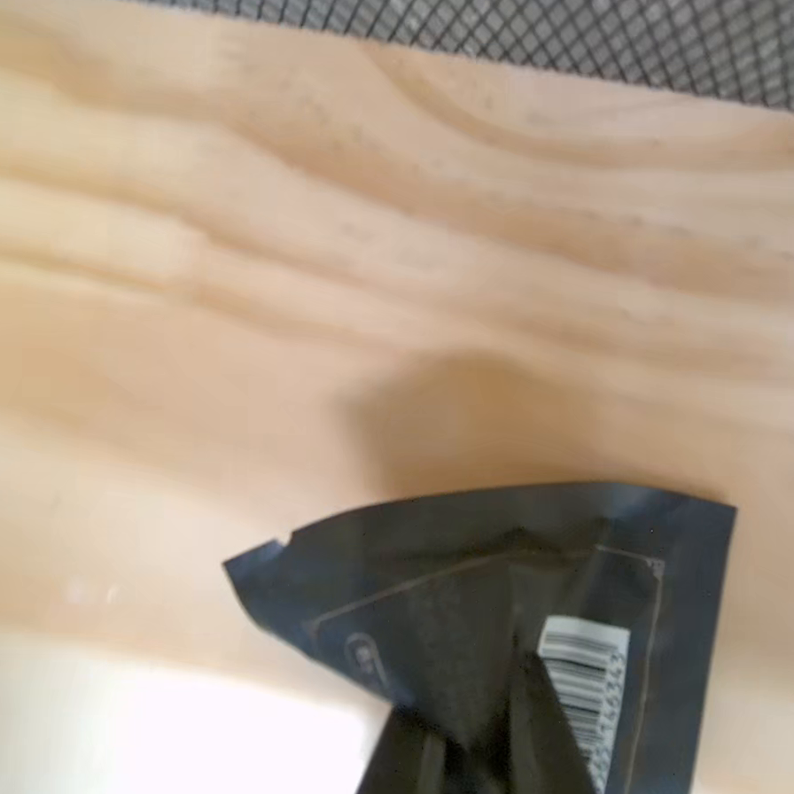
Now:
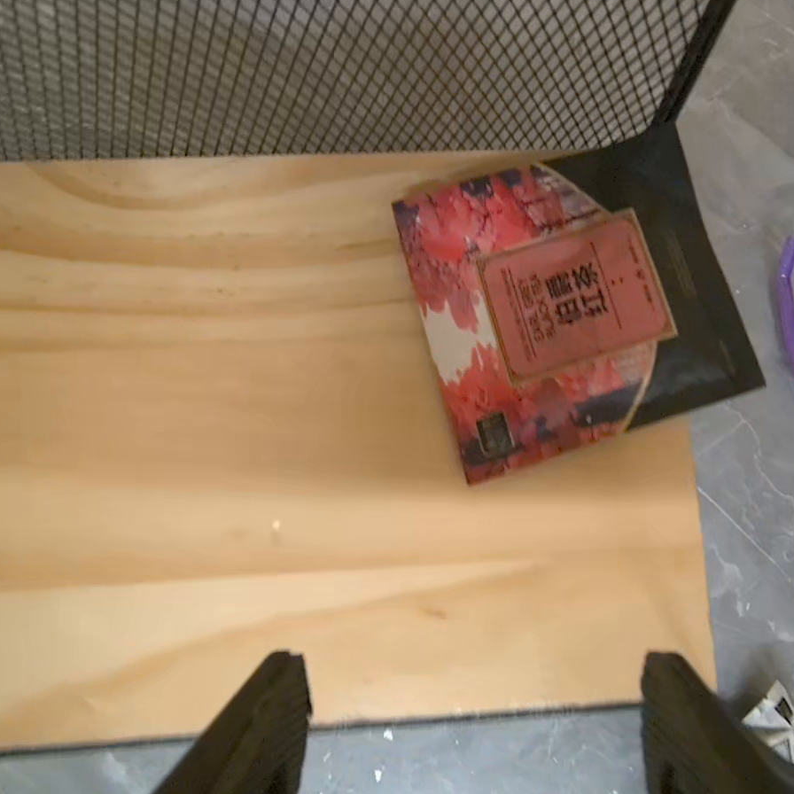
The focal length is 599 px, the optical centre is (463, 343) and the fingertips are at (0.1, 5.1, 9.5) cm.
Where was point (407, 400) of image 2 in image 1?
out of view
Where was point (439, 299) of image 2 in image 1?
out of view
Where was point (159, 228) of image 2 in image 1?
[546, 190]
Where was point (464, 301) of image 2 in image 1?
out of view
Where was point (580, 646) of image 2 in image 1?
out of view
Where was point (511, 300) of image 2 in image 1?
out of view
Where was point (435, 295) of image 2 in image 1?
out of view
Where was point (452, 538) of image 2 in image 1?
out of view
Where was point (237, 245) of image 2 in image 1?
[664, 244]
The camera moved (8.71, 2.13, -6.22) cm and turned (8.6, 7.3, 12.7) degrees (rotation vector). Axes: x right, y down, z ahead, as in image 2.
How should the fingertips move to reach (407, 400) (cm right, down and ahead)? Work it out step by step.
In image 1: out of view, so can't triangulate
Estimated depth ≈ 17.1 cm
Right of the camera = (x - centre x) × depth / focal length = (407 - 463) × 17.1 / 599 = -1.6 cm
Down from the camera = (y - centre y) × depth / focal length = (400 - 343) × 17.1 / 599 = 1.6 cm
Offset = (right, down, depth) - fingertips = (-1.6, 1.6, 17.1) - (0.1, 5.1, 9.5) = (-1.7, -3.5, 7.6) cm
Would closing now pinch that exact spot? no
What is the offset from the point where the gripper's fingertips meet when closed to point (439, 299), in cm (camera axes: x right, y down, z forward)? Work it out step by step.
In image 1: out of view, so can't triangulate
Estimated depth ≈ 17.2 cm
Right of the camera = (x - centre x) × depth / focal length = (439 - 463) × 17.2 / 599 = -0.7 cm
Down from the camera = (y - centre y) × depth / focal length = (299 - 343) × 17.2 / 599 = -1.3 cm
Offset = (right, down, depth) - fingertips = (-0.7, -1.3, 17.2) - (0.1, 5.1, 9.5) = (-0.8, -6.4, 7.7) cm
Would closing now pinch that exact spot? no
